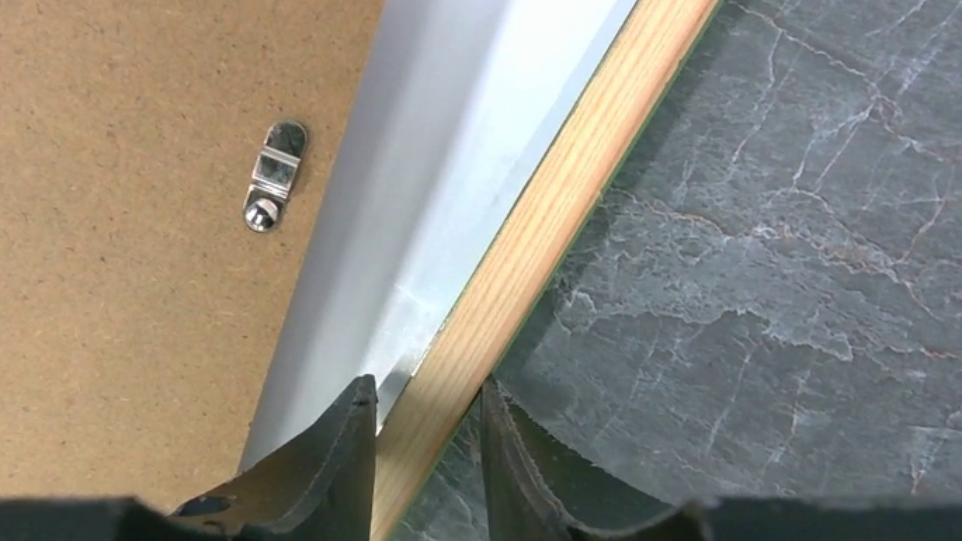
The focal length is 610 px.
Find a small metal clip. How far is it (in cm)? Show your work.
Pixel: (274, 170)
Edges: (255, 231), (291, 121)
Size in the image = √((291 − 255)² + (231 − 121)²) = 116 px
Real size ≈ 2.4 cm
Distance = focal length × real size / size in the image = 610 × 2.4 / 116 = 12.6 cm
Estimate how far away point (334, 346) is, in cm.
16.6
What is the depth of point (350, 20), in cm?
11.8
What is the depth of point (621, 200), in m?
0.155
